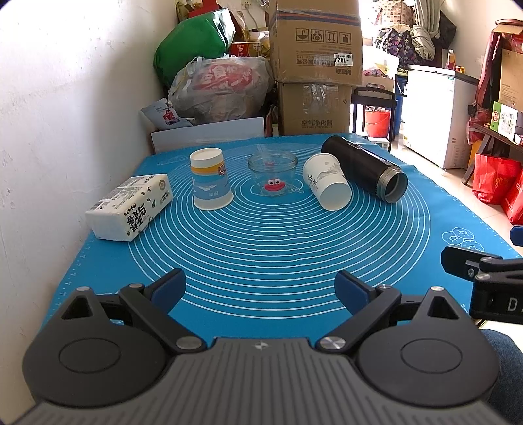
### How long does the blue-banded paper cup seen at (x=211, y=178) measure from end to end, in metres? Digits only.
0.098

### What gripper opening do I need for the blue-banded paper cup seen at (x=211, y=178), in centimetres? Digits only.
5.5

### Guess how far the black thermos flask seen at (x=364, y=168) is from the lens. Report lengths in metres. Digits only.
0.369

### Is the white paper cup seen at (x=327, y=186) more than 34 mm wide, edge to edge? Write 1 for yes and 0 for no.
1

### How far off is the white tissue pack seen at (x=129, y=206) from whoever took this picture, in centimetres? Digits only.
30.2

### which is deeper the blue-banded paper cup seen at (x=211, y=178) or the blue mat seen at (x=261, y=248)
blue-banded paper cup

